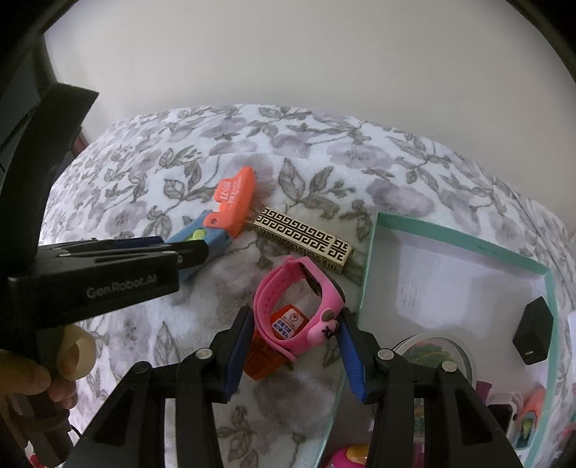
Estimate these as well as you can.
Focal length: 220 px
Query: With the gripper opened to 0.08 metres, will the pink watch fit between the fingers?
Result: yes
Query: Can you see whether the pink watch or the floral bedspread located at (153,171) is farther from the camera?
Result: the floral bedspread
